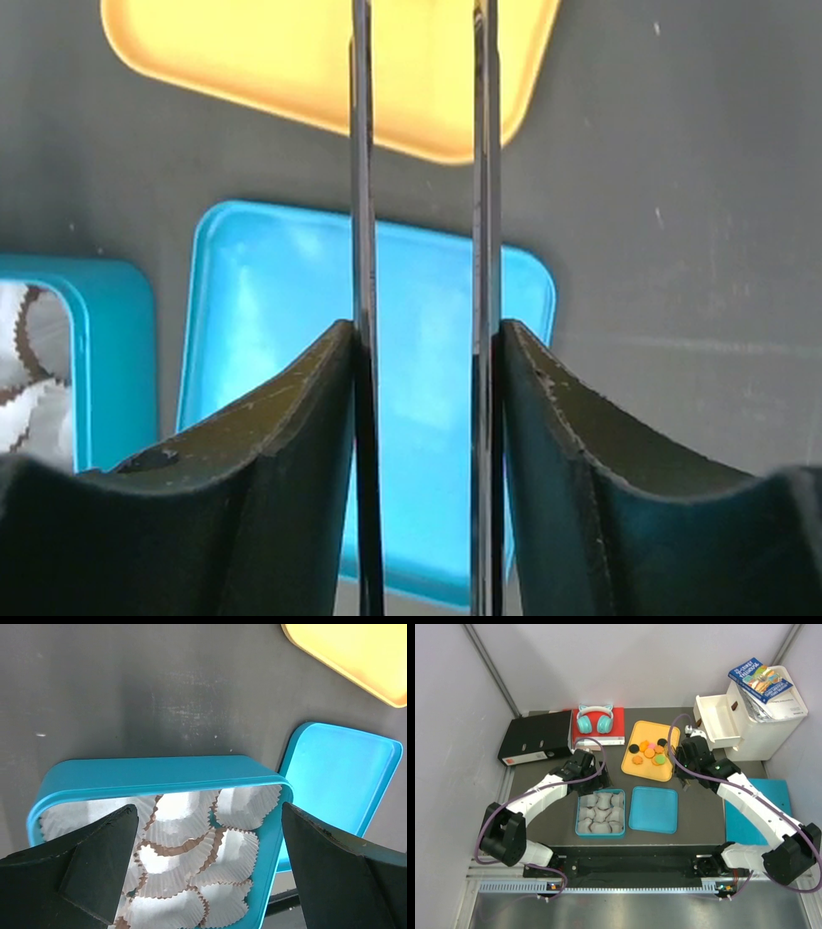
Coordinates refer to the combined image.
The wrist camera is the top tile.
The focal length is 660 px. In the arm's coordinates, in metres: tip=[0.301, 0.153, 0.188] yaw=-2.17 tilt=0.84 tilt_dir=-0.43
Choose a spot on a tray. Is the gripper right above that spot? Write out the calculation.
Tray: at (294, 53)
Where the gripper would land: (496, 274)
Error right in the image: about -0.102 m
Error up in the image: about 0.105 m
Image right, in the arm's axes = (cos(yaw), sin(yaw)) = (cos(-2.17), sin(-2.17)) = (-0.564, -0.826)
Image up, in the arm's axes = (-sin(yaw), cos(yaw)) = (0.826, -0.564)
Move = error right * image right + error up * image up = -0.102 * (-0.564, -0.826) + 0.105 * (0.826, -0.564) = (0.144, 0.025) m
New position = tip + move = (0.301, 0.153) + (0.144, 0.025) = (0.445, 0.178) m
Distance to move = sqrt(0.144^2 + 0.025^2) = 0.146 m
Lined up (within 0.02 m)? 0.146 >= 0.02, so no
